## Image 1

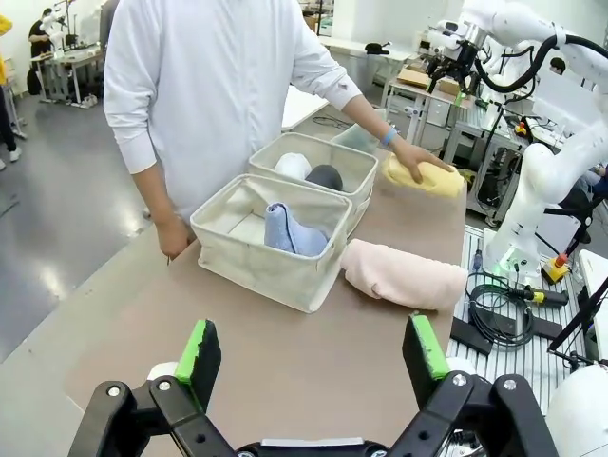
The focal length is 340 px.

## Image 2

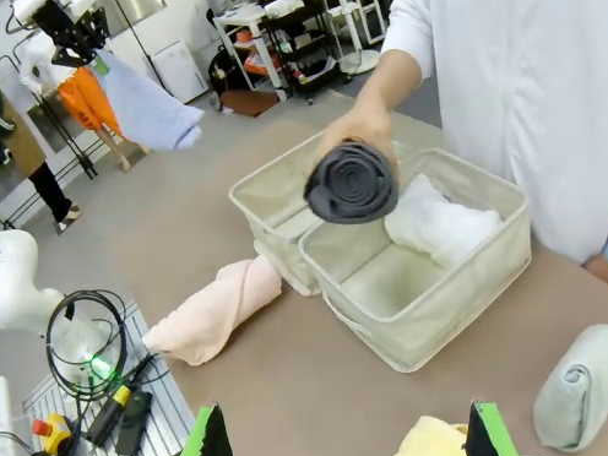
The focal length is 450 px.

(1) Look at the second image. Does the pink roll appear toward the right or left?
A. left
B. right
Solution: A.
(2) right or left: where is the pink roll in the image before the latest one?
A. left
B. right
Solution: B.
